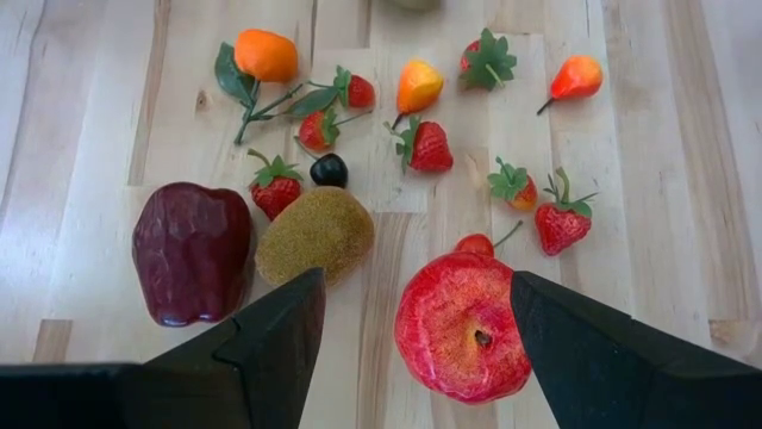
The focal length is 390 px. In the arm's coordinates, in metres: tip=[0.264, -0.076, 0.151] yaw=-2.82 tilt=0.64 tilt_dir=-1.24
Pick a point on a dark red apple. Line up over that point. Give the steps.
Dark red apple: pixel (456, 331)
Going straight down, the gripper lands at: (406, 307)
Offset right in the image: about 0.023 m
Offset up in the image: about -0.013 m
Image right, in the arm's axes = (cos(yaw), sin(yaw)) = (cos(-2.82), sin(-2.82)) = (-0.949, -0.316)
Image up, in the arm's axes = (-sin(yaw), cos(yaw)) = (0.316, -0.949)
Move = offset right * image right + offset up * image up = 0.023 * (-0.949, -0.316) + (-0.013) * (0.316, -0.949) = (-0.026, 0.005) m
Target = tip + move = (0.264, -0.076) + (-0.026, 0.005) = (0.238, -0.071) m
Distance to move = sqrt((-0.026)^2 + 0.005^2) = 0.026 m
Already lined up (within 0.02 m)? 0.026 >= 0.02, so no
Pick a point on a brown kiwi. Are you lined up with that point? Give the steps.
Brown kiwi: pixel (318, 234)
Going straight down, the gripper lands at: (406, 307)
Offset right in the image: about -0.048 m
Offset up in the image: about 0.039 m
Image right, in the arm's axes = (cos(yaw), sin(yaw)) = (cos(-2.82), sin(-2.82)) = (-0.949, -0.316)
Image up, in the arm's axes = (-sin(yaw), cos(yaw)) = (0.316, -0.949)
Move = offset right * image right + offset up * image up = -0.048 * (-0.949, -0.316) + 0.039 * (0.316, -0.949) = (0.058, -0.022) m
Target = tip + move = (0.264, -0.076) + (0.058, -0.022) = (0.322, -0.098) m
Distance to move = sqrt(0.058^2 + (-0.022)^2) = 0.062 m
Lined up (within 0.02 m)? 0.062 >= 0.02, so no
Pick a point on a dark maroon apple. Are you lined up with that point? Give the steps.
Dark maroon apple: pixel (192, 236)
Going straight down, the gripper lands at: (406, 307)
Offset right in the image: about -0.115 m
Offset up in the image: about 0.037 m
Image right, in the arm's axes = (cos(yaw), sin(yaw)) = (cos(-2.82), sin(-2.82)) = (-0.949, -0.316)
Image up, in the arm's axes = (-sin(yaw), cos(yaw)) = (0.316, -0.949)
Move = offset right * image right + offset up * image up = -0.115 * (-0.949, -0.316) + 0.037 * (0.316, -0.949) = (0.121, 0.001) m
Target = tip + move = (0.264, -0.076) + (0.121, 0.001) = (0.385, -0.075) m
Distance to move = sqrt(0.121^2 + 0.001^2) = 0.121 m
Lined up (within 0.02 m)? 0.121 >= 0.02, so no
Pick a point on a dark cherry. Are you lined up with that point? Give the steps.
Dark cherry: pixel (329, 173)
Going straight down, the gripper lands at: (406, 307)
Offset right in the image: about -0.048 m
Offset up in the image: about 0.088 m
Image right, in the arm's axes = (cos(yaw), sin(yaw)) = (cos(-2.82), sin(-2.82)) = (-0.949, -0.316)
Image up, in the arm's axes = (-sin(yaw), cos(yaw)) = (0.316, -0.949)
Move = offset right * image right + offset up * image up = -0.048 * (-0.949, -0.316) + 0.088 * (0.316, -0.949) = (0.073, -0.068) m
Target = tip + move = (0.264, -0.076) + (0.073, -0.068) = (0.337, -0.144) m
Distance to move = sqrt(0.073^2 + (-0.068)^2) = 0.100 m
Lined up (within 0.02 m)? 0.100 >= 0.02, so no
